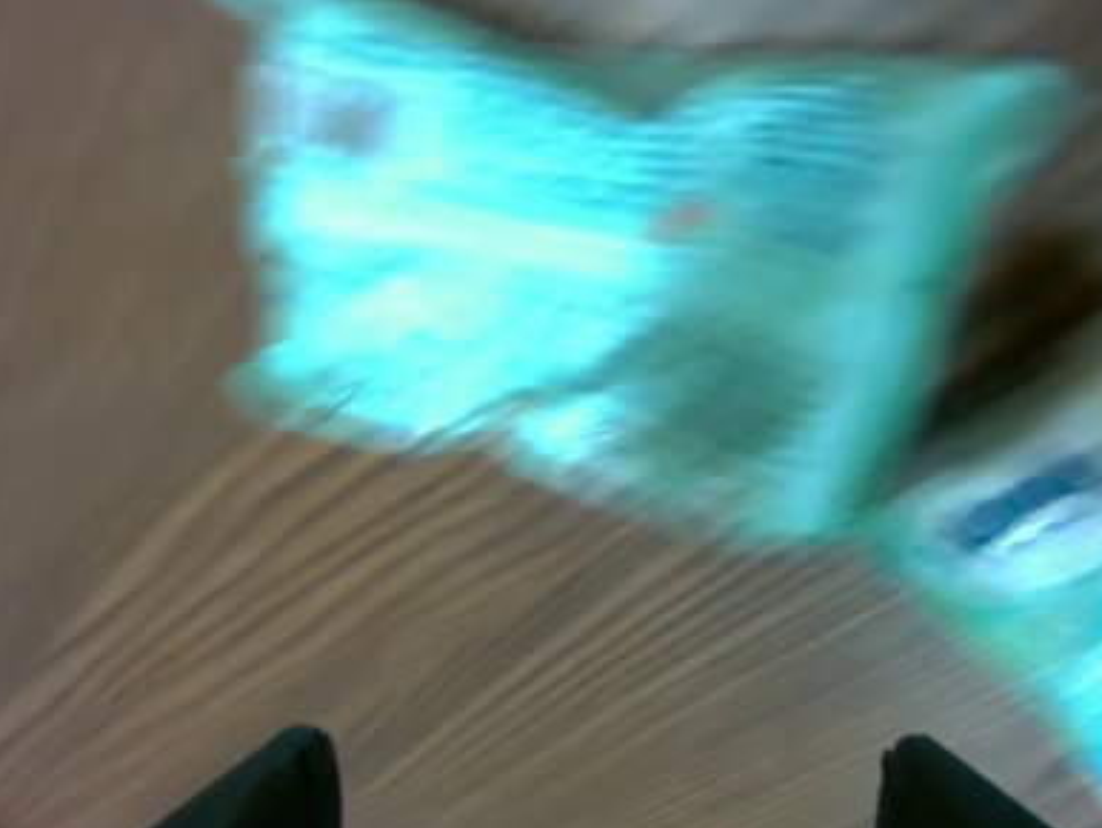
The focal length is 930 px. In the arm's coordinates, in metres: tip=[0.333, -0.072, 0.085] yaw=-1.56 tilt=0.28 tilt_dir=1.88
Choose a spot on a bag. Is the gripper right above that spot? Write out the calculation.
Bag: pixel (615, 255)
Where the gripper would land: (721, 476)
Offset right in the picture ≈ -0.020 m
Offset up in the picture ≈ 0.031 m
Picture right, in the arm's axes = (cos(yaw), sin(yaw)) = (cos(-1.56), sin(-1.56)) = (0.011, -1.000)
Picture up, in the arm's axes = (-sin(yaw), cos(yaw)) = (1.000, 0.011)
Move = offset right × picture right + offset up × picture up = -0.020 × (0.011, -1.000) + 0.031 × (1.000, 0.011) = (0.031, 0.020) m
Goal = tip + move = (0.333, -0.072) + (0.031, 0.020) = (0.364, -0.052) m
Distance to move = √(0.031² + 0.020²) = 0.037 m
Lined up (within 0.02 m)? 0.037 ≥ 0.02, so no
